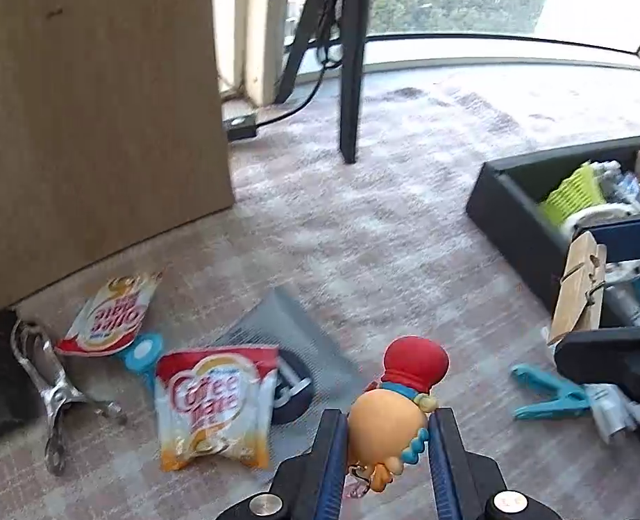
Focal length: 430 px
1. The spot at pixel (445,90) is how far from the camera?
417 mm
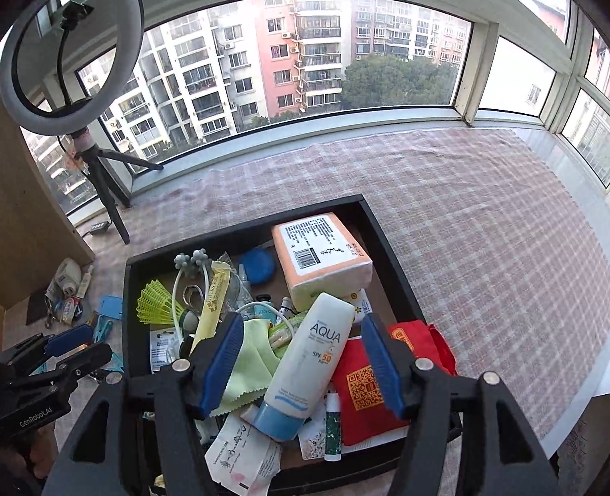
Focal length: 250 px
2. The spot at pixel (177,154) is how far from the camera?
445 mm
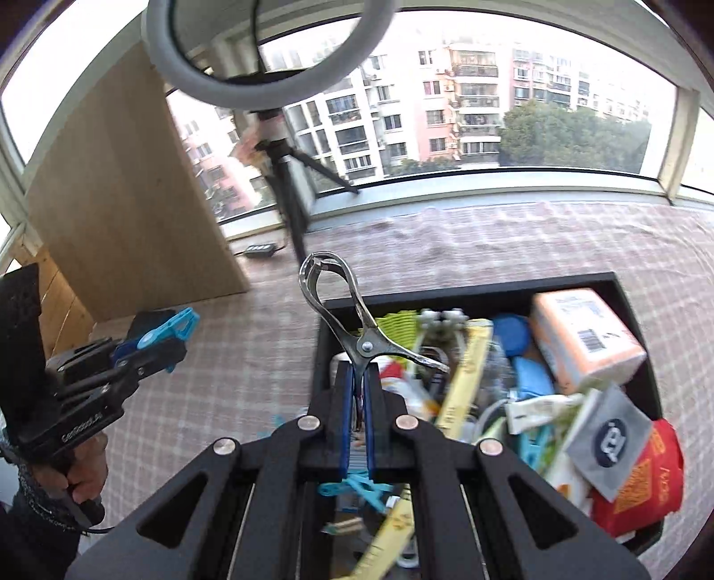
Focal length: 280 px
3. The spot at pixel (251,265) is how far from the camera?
429 mm
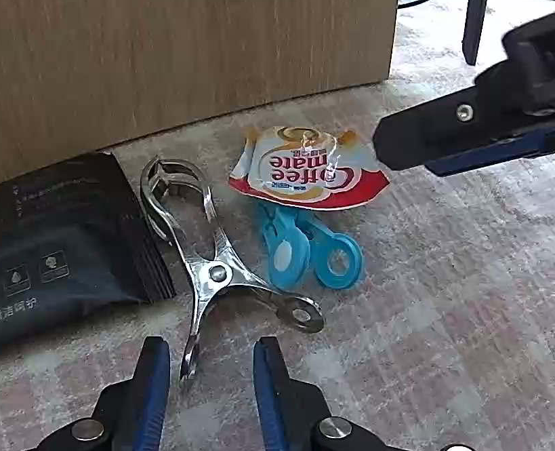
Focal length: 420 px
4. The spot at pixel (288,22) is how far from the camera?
181 mm
